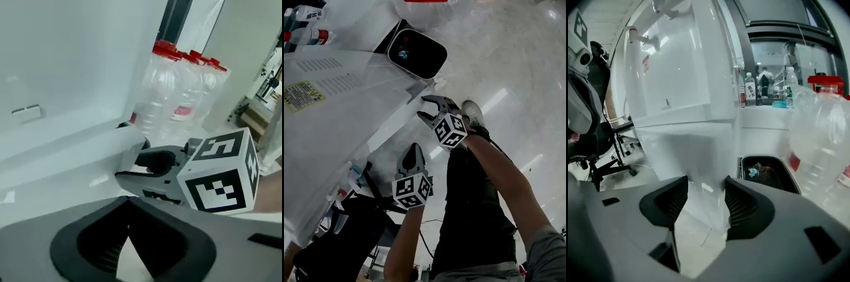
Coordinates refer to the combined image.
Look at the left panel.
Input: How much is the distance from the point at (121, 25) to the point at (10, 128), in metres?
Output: 0.170 m
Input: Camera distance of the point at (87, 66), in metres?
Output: Approximately 0.134 m.
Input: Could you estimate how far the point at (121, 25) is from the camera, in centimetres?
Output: About 11.7 cm.
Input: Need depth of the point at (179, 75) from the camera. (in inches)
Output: 18.6 in from the camera.
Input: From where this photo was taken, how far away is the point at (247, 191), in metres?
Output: Around 0.111 m.
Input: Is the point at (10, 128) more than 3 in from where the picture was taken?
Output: yes
